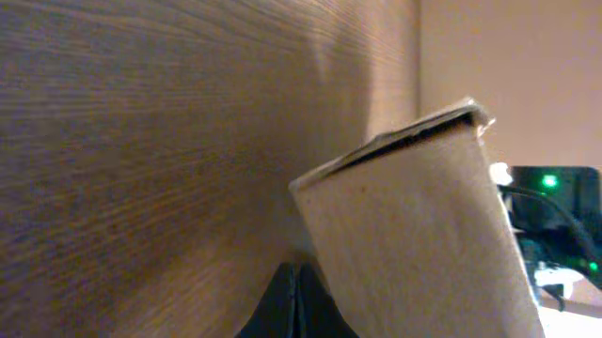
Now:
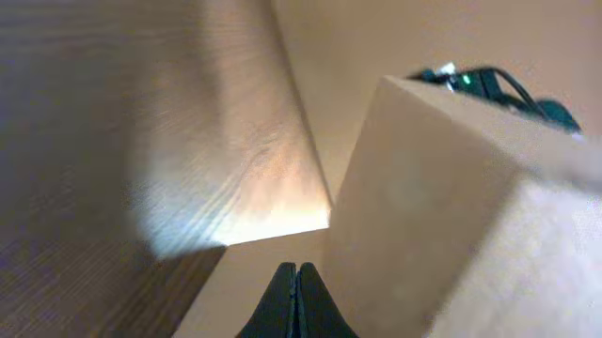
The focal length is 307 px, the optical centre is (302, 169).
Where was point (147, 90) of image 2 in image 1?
[338, 103]
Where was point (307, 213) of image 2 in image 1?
hidden
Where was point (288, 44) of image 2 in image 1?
[424, 92]
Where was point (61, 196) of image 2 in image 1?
[276, 176]
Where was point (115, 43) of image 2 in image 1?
[331, 57]
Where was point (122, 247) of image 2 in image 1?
[294, 238]
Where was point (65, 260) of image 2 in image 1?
[264, 233]
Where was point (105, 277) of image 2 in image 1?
[279, 260]
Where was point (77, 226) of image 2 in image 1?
[277, 206]
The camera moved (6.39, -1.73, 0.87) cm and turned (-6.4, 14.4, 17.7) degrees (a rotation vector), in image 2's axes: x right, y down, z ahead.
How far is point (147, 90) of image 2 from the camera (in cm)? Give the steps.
In image 1: (338, 103)
Lens distortion: small
Without the rotation = (338, 103) rotated by (6.4, -14.4, -17.7) degrees = (233, 69)
Parallax in x = 233 − 147 = 86 px
Pixels from centre = 233 − 302 = -69 px
Depth = (focal length × move right − pixels from centre × move ahead) ÷ parallax = (307 × 6.39 − (-69) × 0.87) ÷ 86 = (1961.73 − (-60.03)) ÷ 86 = 2021.76 ÷ 86 = 23.5 cm
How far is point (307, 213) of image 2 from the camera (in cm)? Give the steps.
In image 1: hidden, so can't triangulate
Estimated depth ≈ 58.7 cm
